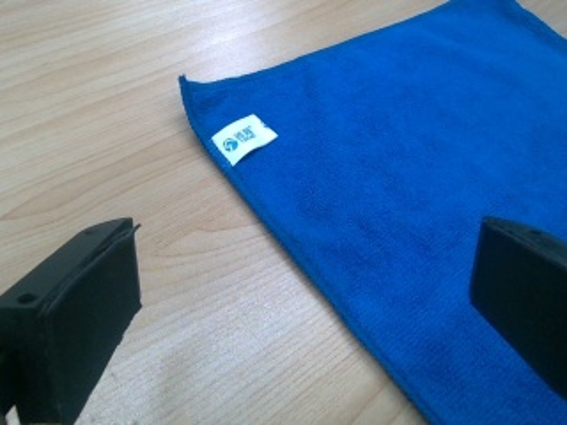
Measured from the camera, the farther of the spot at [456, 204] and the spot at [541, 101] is the spot at [541, 101].
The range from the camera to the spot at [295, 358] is 15.8 centimetres.
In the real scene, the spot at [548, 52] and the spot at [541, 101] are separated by 6.7 centimetres, point to point.
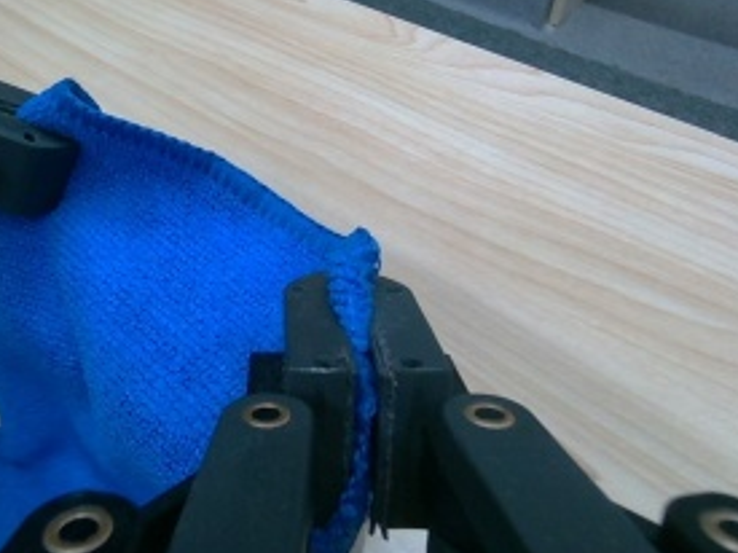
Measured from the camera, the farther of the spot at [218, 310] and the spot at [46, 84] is the spot at [46, 84].
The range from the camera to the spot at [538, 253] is 25.4 centimetres.
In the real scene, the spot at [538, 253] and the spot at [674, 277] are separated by 5.2 centimetres, point to point.
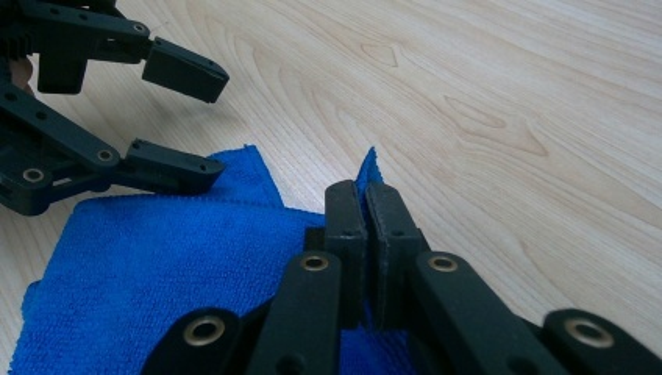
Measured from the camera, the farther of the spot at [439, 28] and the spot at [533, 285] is the spot at [439, 28].
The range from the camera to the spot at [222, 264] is 12.4 centimetres.
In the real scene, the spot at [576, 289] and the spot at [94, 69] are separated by 31.6 centimetres, point to point.
